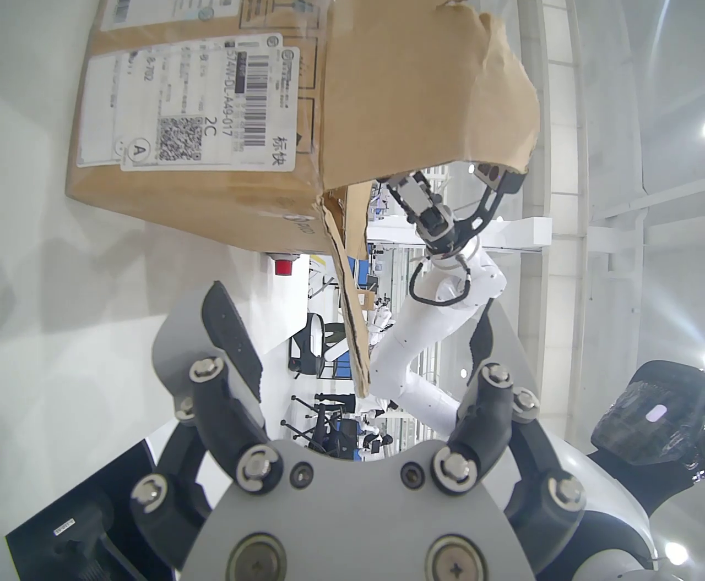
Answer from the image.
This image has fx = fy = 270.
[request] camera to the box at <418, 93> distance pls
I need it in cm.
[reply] 11.0 centimeters.
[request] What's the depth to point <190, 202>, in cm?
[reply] 16.2 centimeters.
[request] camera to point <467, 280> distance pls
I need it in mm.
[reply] 405 millimeters.
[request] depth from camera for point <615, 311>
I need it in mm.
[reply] 4296 millimeters.
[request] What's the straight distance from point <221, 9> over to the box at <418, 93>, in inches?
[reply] 5.5 inches.
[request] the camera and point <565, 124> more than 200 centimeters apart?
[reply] Yes.
